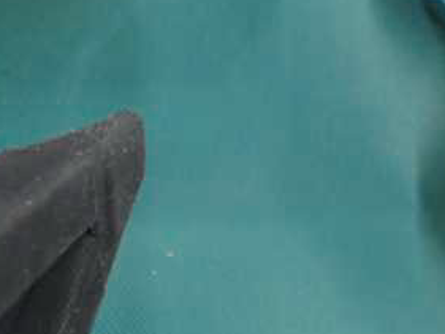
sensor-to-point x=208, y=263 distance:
28.1 cm
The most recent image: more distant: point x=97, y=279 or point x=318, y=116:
point x=318, y=116
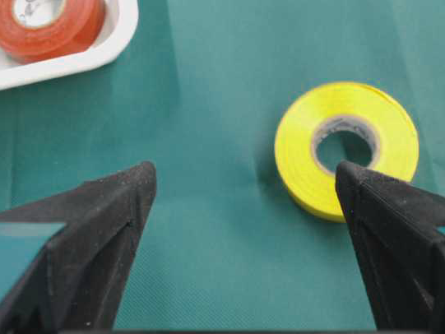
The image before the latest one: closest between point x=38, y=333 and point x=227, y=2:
point x=38, y=333
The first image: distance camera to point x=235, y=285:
27.9 cm
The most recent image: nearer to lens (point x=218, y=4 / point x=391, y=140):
point x=391, y=140
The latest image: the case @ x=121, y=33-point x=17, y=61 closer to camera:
the case @ x=121, y=33
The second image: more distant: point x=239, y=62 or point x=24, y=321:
point x=239, y=62
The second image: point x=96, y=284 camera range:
13.2 cm
